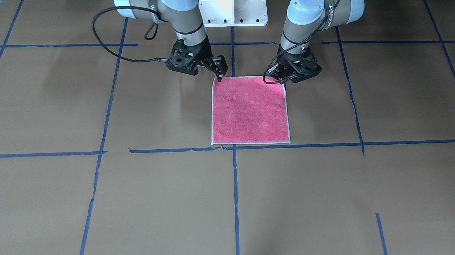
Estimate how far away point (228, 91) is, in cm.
92.2
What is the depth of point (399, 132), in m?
0.88
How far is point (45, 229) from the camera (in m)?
0.72
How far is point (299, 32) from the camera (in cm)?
64.6
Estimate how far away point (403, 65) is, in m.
0.99
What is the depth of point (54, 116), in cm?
85.0
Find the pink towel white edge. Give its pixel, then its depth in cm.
(246, 110), 89.3 cm
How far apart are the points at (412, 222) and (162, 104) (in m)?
0.83
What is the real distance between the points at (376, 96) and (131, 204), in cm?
83.8
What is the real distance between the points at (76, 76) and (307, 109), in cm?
78.4
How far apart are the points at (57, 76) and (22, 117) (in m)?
0.16
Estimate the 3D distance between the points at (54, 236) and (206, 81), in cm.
60.2
